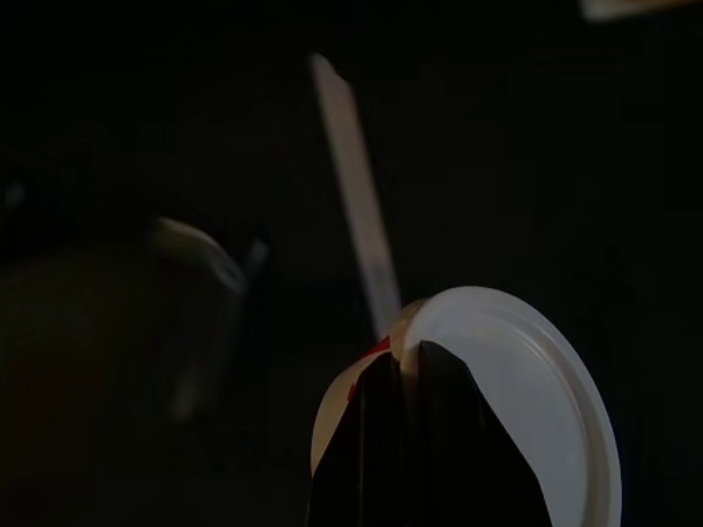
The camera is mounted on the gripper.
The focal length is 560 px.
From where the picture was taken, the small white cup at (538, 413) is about 13.4 cm away.
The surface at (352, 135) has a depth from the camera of 53.5 cm.
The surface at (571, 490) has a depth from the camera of 13.0 cm.
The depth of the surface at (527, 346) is 13.7 cm.
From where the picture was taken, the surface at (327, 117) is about 53.3 cm away.
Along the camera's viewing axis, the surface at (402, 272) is 54.8 cm out.
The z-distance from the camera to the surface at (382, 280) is 54.4 cm.
